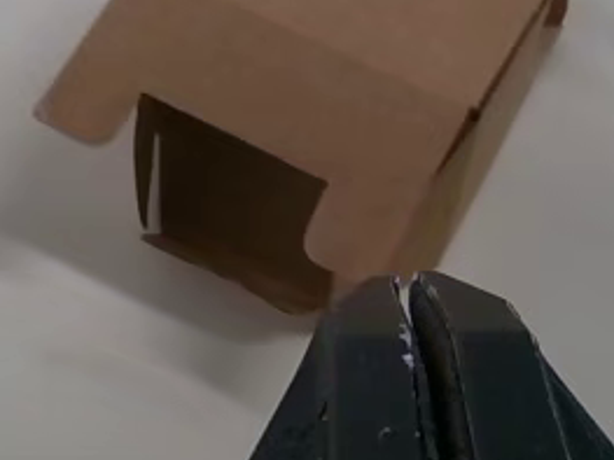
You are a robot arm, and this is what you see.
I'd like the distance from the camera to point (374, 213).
220mm
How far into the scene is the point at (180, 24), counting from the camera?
232mm
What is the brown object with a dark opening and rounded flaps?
It is a cardboard box.
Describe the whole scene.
A brown cardboard box with an opening in its near side sits on a plain, pale surface. The dark jaws of a gripper reach in from the bottom of the view, close to the box. The picture is somewhat blurry, and soft shadows fall on the surface.
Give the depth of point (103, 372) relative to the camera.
236mm
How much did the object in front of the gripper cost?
Can't tell from the photo.
